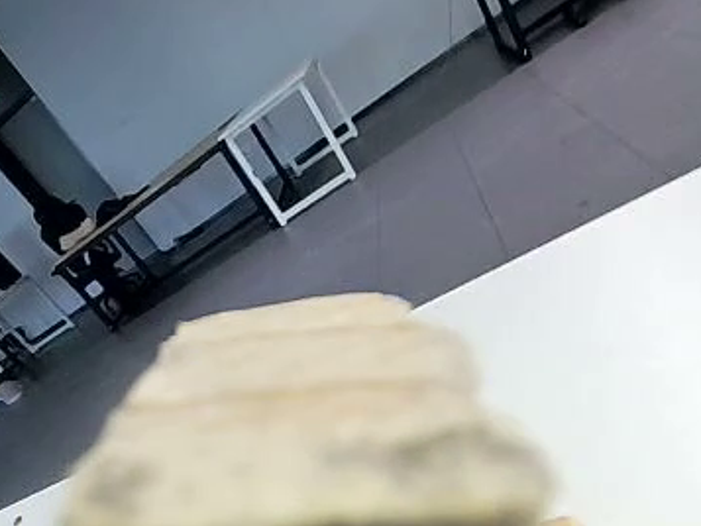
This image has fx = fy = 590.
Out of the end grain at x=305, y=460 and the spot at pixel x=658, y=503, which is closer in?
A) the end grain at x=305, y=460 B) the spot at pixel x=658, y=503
A
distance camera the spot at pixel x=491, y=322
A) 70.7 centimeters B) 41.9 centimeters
B
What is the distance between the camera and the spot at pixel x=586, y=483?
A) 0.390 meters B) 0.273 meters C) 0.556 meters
B
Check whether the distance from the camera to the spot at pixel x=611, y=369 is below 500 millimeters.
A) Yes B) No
A
